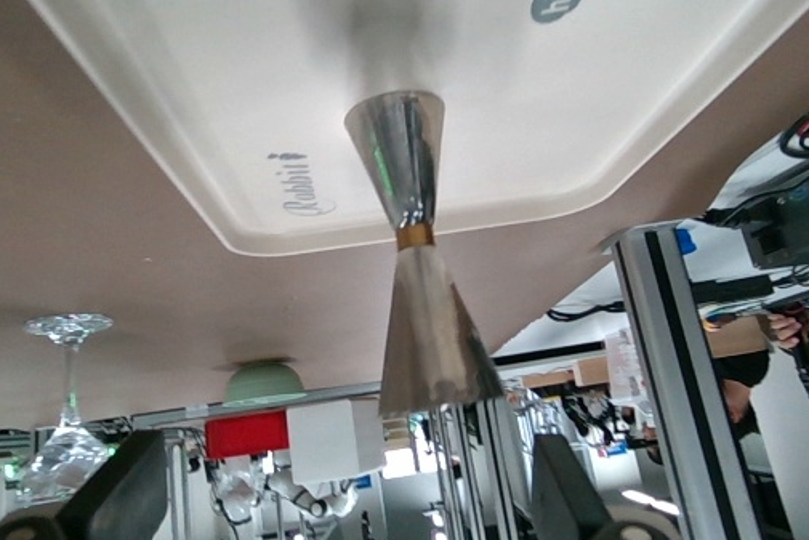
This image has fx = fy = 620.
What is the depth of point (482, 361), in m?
0.213
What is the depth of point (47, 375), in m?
0.783
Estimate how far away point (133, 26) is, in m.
0.174
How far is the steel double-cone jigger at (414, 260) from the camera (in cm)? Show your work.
Actual size ~ 11.4 cm
Edge pixels: (384, 95), (441, 404)
Apparent size = sqrt((441 - 384)**2 + (404 - 95)**2) = 314 px
Distance = focal length * actual size / apparent size = 620 * 11.4 / 314 = 22.5 cm
